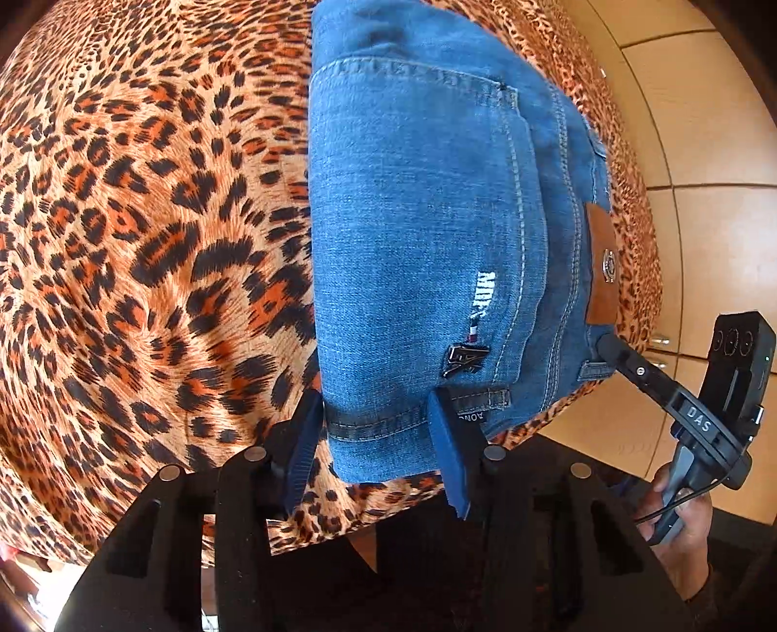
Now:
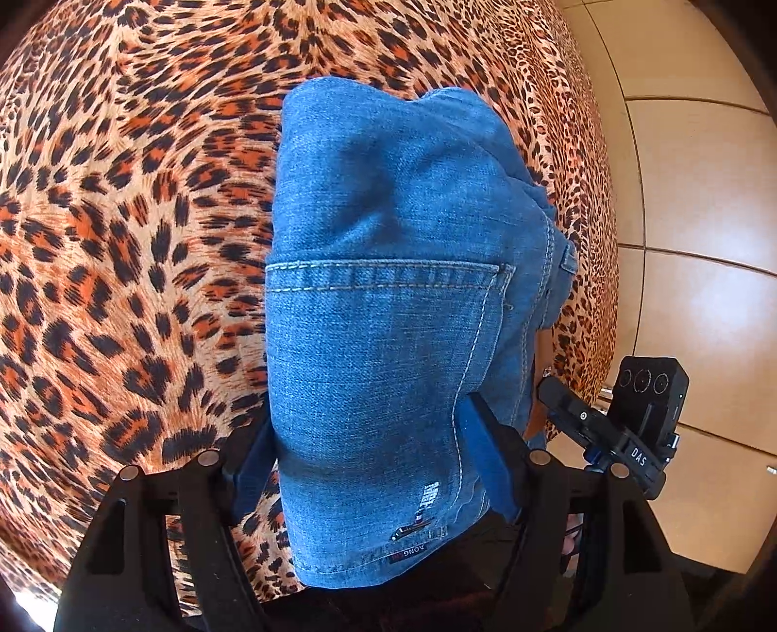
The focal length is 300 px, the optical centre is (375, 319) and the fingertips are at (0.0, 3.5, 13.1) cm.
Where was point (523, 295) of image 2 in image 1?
[543, 127]
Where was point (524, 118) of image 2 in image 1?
[510, 44]
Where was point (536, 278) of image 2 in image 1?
[551, 118]
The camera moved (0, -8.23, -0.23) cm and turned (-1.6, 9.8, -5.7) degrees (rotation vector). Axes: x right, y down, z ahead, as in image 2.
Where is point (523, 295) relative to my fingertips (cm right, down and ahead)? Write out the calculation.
In image 1: (543, 127)
Lens distortion: too large to triangulate
Depth ≈ 11.7 cm
Right of the camera ≈ 6.4 cm
Down from the camera ≈ -1.0 cm
Offset = (right, down, depth) - fingertips = (6.4, -1.0, 11.7) - (0.0, 3.5, 13.1) = (6.4, -4.5, -1.4) cm
If I closed now, would that point be between the fingertips? no
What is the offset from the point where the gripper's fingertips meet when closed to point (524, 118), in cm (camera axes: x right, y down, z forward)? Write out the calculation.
In image 1: (510, 44)
Lens distortion: too large to triangulate
Depth ≈ 17.4 cm
Right of the camera ≈ 11.7 cm
Down from the camera ≈ -15.8 cm
Offset = (right, down, depth) - fingertips = (11.7, -15.8, 17.4) - (0.0, 3.5, 13.1) = (11.7, -19.3, 4.3) cm
If I closed now, would that point be between the fingertips? no
